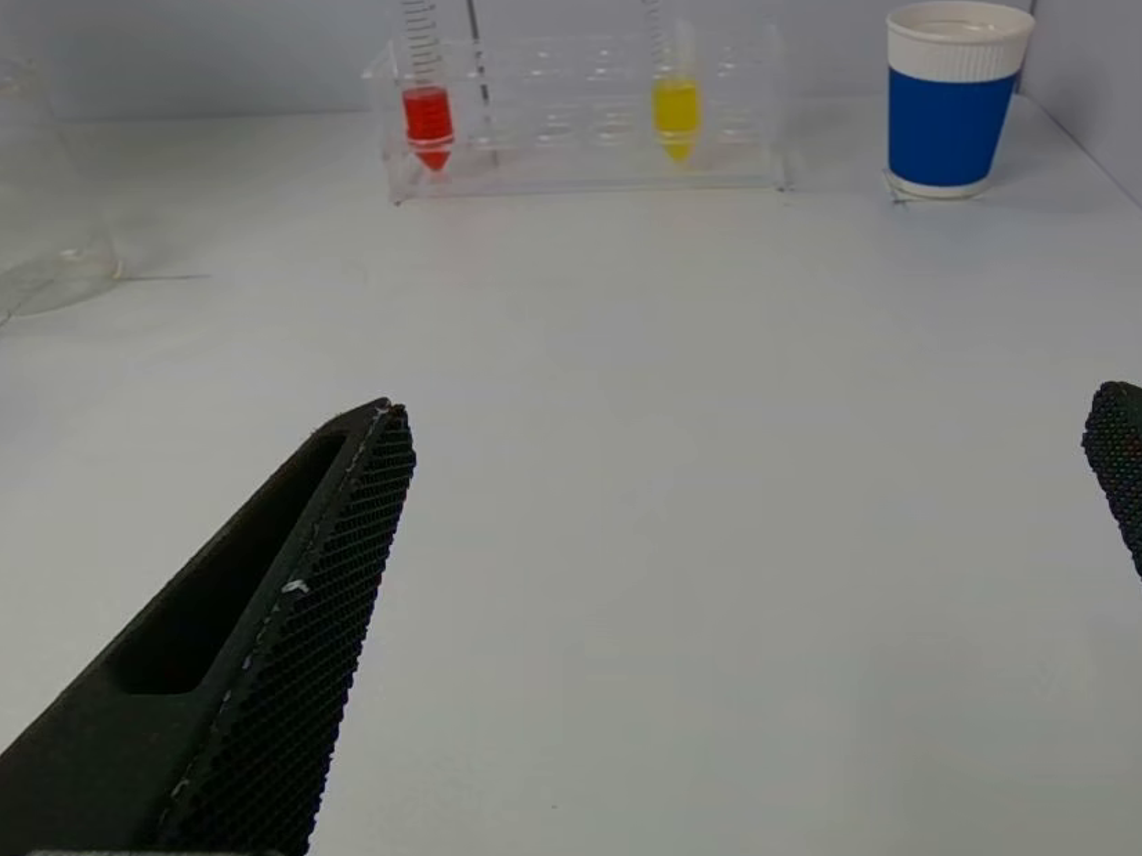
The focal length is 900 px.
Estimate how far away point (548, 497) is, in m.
0.325
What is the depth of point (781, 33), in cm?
60.3
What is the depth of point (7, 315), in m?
0.444
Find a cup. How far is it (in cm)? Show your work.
Location: (958, 42)
Edges: (889, 100), (1008, 100)
Size in pixels = 1008 - 889 = 119 px
Real size ≈ 6.2 cm
Distance = focal length × real size / size in pixels = 900 × 6.2 / 119 = 46.9 cm
